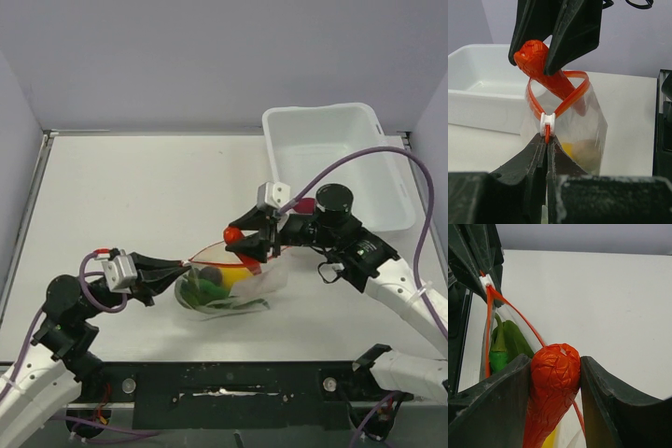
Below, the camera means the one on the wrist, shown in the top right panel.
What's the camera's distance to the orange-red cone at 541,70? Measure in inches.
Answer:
7.8 inches.
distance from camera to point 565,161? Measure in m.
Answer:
0.092 metres.
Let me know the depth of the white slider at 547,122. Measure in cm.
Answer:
13.1 centimetres.
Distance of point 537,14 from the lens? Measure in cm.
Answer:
21.0 centimetres.
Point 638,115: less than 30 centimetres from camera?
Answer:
No.
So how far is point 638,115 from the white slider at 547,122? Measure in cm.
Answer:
49.9 centimetres.
